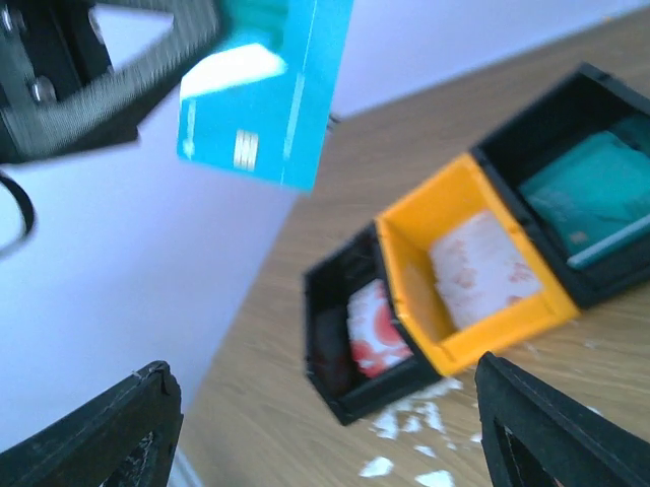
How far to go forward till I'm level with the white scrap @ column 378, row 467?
0.172 m
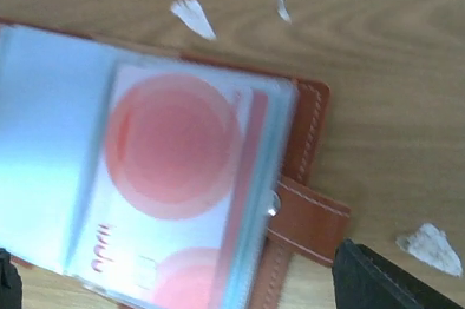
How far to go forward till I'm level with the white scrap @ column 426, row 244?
0.046 m
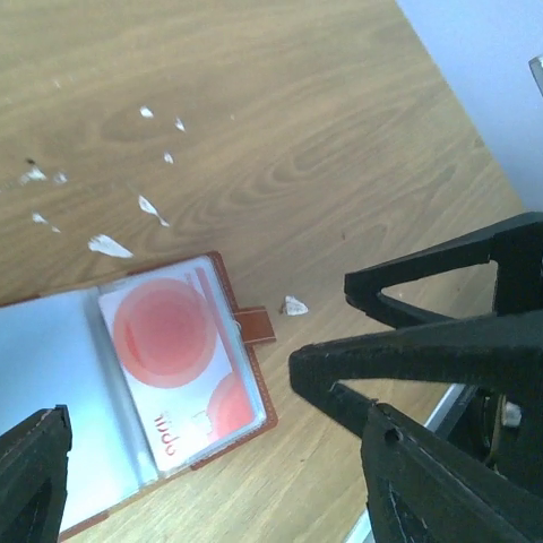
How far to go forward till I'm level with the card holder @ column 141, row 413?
0.085 m
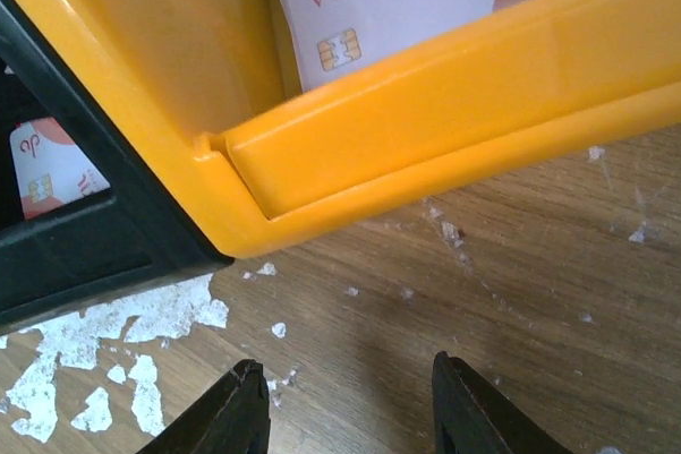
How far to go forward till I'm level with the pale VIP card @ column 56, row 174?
0.080 m
